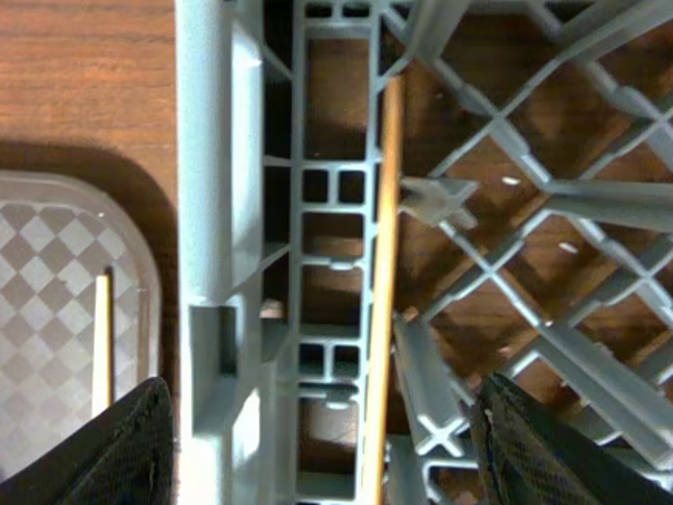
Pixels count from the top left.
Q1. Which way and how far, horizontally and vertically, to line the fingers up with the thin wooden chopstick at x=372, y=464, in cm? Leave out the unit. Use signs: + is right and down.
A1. [+2.1, +7.9]

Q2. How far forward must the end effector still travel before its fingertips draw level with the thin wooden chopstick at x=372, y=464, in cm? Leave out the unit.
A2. 5.8

